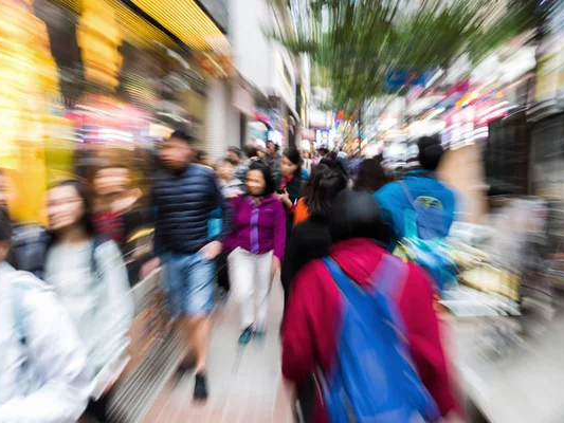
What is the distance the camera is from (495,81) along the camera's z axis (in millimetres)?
7514

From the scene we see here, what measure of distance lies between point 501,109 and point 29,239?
6827mm

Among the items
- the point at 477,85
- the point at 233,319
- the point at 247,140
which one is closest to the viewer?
the point at 233,319

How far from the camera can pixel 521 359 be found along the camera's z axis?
3477 millimetres

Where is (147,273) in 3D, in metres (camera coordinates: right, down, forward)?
(-1.20, 0.55, 3.87)

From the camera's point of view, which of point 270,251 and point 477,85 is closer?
point 270,251

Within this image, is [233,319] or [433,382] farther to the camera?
[233,319]

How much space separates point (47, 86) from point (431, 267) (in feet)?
11.5

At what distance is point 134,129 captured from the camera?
18.0ft

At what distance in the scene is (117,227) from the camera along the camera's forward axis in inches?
152

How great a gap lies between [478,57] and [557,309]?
15.4 ft

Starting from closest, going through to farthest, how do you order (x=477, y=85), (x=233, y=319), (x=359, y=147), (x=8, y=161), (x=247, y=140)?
(x=8, y=161) → (x=233, y=319) → (x=477, y=85) → (x=247, y=140) → (x=359, y=147)

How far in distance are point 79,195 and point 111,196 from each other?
1.05 m

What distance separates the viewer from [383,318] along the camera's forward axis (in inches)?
59.2

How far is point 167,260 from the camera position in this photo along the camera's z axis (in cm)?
361

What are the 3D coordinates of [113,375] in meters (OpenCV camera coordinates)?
(-0.93, 0.91, 2.40)

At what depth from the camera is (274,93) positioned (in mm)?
20316

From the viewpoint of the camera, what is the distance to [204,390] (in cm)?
347

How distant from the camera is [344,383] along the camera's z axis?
1.51 meters

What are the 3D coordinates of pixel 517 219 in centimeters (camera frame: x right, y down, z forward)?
(200, 7, 363)

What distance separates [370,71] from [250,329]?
7.31m

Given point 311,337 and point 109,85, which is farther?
point 109,85

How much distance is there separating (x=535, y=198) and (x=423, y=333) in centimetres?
263
